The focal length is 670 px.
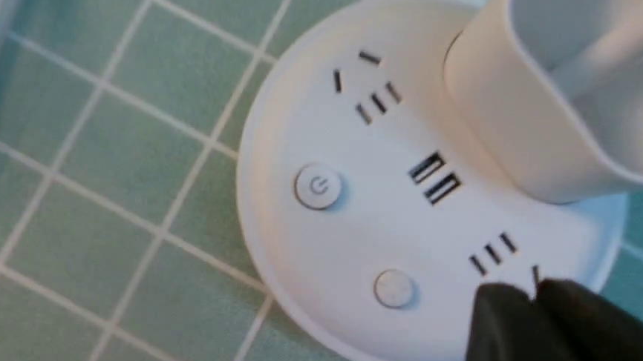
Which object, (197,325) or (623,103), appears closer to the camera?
(623,103)

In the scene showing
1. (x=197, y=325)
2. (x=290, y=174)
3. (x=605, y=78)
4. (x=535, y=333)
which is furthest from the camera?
(x=197, y=325)

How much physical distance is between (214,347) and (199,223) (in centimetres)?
4.6

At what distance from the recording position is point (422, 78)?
228 millimetres

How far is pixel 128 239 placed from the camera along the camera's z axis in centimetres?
24.7

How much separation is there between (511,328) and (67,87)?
197mm

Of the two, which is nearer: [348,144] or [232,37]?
[348,144]

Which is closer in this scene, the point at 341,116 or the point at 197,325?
the point at 341,116

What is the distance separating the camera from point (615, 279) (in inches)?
10.42

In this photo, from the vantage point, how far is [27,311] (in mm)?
242

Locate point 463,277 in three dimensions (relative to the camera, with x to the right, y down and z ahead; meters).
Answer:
(0.046, 0.032, 0.228)

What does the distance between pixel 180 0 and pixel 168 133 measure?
0.169 feet

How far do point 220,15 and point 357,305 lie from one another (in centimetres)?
11.9

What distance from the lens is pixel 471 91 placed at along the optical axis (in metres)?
0.21

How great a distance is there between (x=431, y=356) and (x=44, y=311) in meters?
0.14

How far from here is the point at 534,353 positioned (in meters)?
0.10

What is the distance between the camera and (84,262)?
245 mm

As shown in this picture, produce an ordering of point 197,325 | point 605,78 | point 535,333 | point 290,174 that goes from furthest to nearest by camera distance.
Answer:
point 197,325 > point 290,174 > point 605,78 > point 535,333

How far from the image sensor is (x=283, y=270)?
22.5 cm

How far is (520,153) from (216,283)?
116 mm

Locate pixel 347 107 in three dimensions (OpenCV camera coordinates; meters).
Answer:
(0.009, -0.024, 0.225)

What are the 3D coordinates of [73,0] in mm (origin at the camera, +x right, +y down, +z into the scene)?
(-94, -69, 248)

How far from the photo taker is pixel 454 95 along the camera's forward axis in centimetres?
22.6
